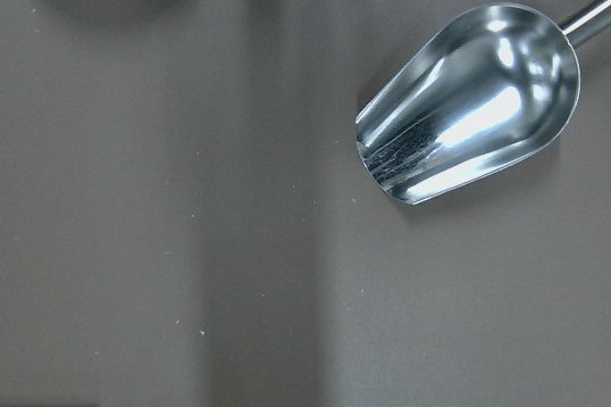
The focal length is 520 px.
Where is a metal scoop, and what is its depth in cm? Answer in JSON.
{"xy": [488, 92], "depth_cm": 33.9}
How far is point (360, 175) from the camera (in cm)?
36.9
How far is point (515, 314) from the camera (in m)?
0.363
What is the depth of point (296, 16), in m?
0.371
